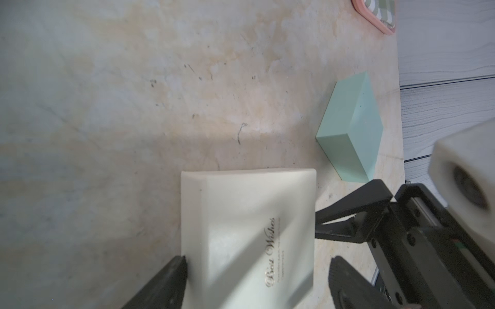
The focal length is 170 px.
[request] Depth estimate for the mint-green box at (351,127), please. No need to be exact.
[reply] 178 mm
[request] Is the mint-green box on the left or right of the gripper as seen in the photo?
[reply] Right
